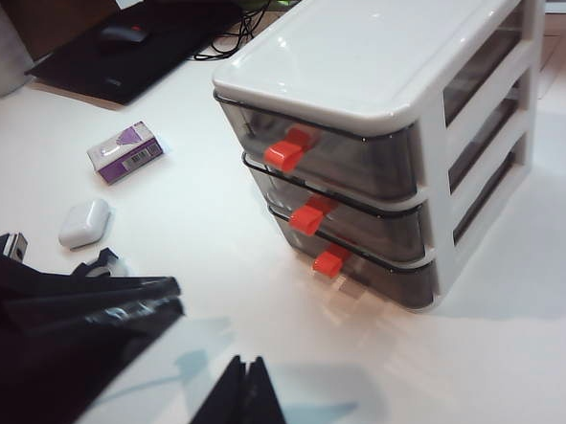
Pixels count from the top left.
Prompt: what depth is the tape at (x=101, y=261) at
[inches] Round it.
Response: 15

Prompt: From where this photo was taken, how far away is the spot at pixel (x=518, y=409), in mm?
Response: 231

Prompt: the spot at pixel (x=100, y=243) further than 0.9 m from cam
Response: no

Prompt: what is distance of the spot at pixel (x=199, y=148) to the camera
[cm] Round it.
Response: 50

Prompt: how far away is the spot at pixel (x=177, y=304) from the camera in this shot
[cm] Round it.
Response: 19

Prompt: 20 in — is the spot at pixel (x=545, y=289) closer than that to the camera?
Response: yes

